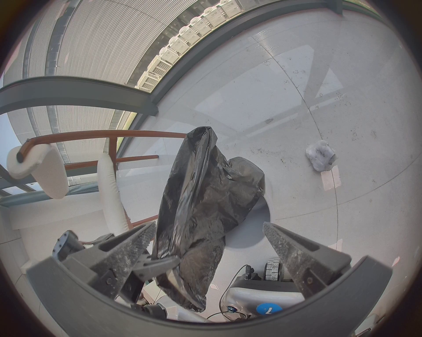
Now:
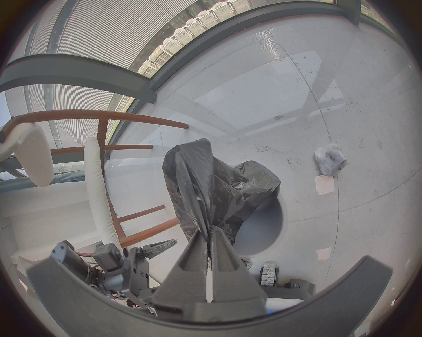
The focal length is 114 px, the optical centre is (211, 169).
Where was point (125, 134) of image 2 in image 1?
[131, 146]
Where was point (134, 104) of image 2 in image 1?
[137, 118]
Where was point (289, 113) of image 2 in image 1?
[278, 116]
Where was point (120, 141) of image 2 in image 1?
[126, 152]
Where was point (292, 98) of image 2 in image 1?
[281, 100]
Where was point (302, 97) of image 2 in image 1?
[291, 98]
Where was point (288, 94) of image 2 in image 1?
[276, 97]
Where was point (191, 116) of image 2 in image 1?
[191, 126]
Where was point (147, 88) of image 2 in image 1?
[148, 103]
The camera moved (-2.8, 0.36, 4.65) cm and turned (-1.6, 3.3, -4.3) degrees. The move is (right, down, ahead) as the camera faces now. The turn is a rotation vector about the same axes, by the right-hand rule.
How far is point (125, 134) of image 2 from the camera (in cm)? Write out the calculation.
Same point in image 1: (131, 146)
Lens distortion: too large to triangulate
Depth ≈ 99.5 cm
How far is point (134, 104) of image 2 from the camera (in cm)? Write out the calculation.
Same point in image 1: (137, 118)
Lens distortion: too large to triangulate
Depth ≈ 77.1 cm
